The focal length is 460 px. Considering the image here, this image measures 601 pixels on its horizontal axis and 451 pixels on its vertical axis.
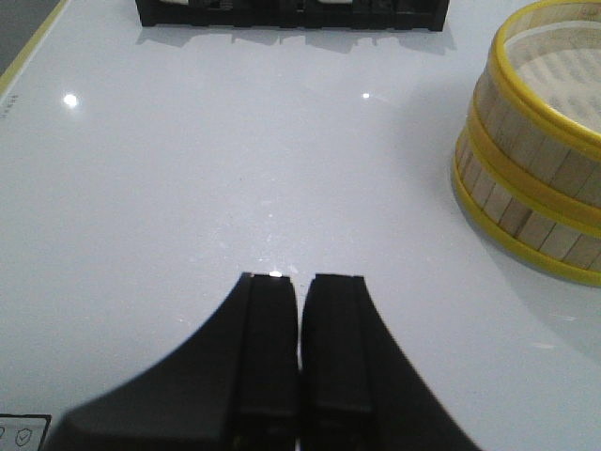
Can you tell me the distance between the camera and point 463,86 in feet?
1.765

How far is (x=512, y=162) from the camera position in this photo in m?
0.345

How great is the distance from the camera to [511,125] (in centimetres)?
33.5

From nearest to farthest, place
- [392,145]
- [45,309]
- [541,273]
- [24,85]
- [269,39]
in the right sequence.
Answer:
[45,309]
[541,273]
[392,145]
[24,85]
[269,39]

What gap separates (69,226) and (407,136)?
0.333 metres

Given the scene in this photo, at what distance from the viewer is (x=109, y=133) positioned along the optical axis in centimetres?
48.1

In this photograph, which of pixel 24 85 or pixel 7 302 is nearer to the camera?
pixel 7 302

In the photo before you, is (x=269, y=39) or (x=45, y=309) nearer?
(x=45, y=309)

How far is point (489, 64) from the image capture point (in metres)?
0.349

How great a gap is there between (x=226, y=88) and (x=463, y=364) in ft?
1.249

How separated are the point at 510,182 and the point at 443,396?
0.165m

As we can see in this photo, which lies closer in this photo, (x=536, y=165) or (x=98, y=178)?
(x=536, y=165)

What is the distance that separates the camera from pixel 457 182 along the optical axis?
42.1 cm

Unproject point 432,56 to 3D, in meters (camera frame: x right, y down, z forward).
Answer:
(0.164, -0.185, 0.579)

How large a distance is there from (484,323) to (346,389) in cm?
30.2

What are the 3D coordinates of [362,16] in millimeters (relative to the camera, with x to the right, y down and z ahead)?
(80, -247, 607)

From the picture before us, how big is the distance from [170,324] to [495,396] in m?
0.231

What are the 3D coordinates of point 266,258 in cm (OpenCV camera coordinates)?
(-2.9, 4.5, 38.0)

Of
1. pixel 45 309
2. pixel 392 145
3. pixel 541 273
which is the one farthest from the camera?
pixel 392 145

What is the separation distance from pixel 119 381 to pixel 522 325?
28.9 centimetres

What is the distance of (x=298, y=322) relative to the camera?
97 millimetres

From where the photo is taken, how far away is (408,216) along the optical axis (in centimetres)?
41.0

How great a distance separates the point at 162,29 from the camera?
2.037 ft
